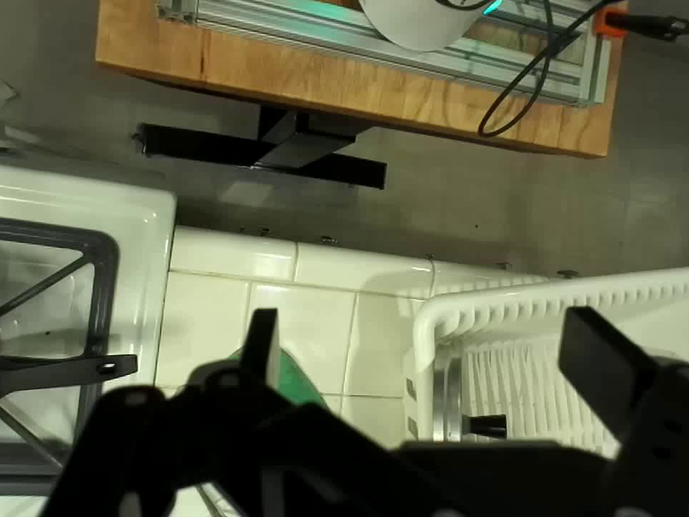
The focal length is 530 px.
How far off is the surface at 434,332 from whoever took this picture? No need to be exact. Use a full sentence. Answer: From the lens, the surface at 434,332 is about 48 centimeters away.
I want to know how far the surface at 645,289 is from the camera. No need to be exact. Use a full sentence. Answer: The surface at 645,289 appears at a camera distance of 52 centimeters.
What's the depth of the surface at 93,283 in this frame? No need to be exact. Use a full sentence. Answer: The depth at the surface at 93,283 is 48 centimeters.
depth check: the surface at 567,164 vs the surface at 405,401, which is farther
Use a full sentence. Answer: Checking the surface at 567,164 against the surface at 405,401, the farther from the camera turns out to be the surface at 567,164.
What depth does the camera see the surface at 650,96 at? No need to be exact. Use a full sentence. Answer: The distance between the lens and the surface at 650,96 is 196 centimeters.
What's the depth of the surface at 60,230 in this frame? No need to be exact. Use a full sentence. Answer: The distance from the camera to the surface at 60,230 is 46 centimeters.
